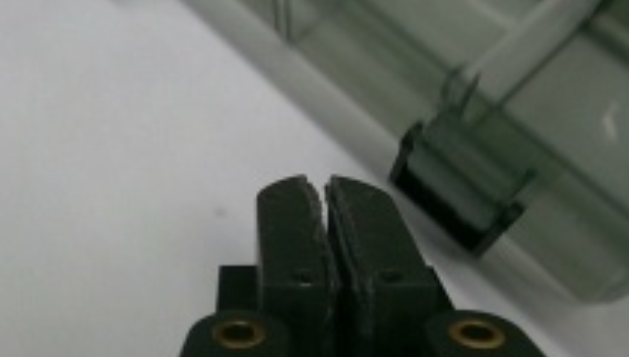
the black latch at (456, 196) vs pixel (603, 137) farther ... Pixel (603, 137).
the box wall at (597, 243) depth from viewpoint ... 0.12 m.
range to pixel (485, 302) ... 0.14 m.
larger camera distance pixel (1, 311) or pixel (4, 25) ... Pixel (4, 25).
